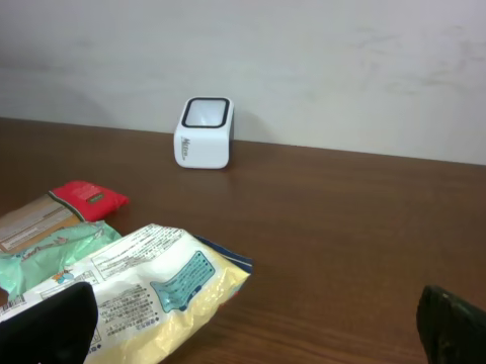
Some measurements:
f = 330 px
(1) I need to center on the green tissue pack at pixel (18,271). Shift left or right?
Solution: Left, judging by the image.
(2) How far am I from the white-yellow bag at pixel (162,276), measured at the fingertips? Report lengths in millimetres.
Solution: Around 223 millimetres to the white-yellow bag at pixel (162,276).
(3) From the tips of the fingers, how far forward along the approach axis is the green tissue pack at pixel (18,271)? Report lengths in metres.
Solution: Still 0.155 metres.
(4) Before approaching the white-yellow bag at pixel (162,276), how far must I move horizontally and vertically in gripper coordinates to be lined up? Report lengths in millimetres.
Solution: The sideways and vertical offset from the gripper's axis to the white-yellow bag at pixel (162,276) is 85 millimetres to the left and 130 millimetres down.
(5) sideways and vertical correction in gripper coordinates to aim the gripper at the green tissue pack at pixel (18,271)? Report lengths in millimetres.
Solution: To center the green tissue pack at pixel (18,271) on the tool axis, the gripper moves 210 millimetres to the left and 121 millimetres down.
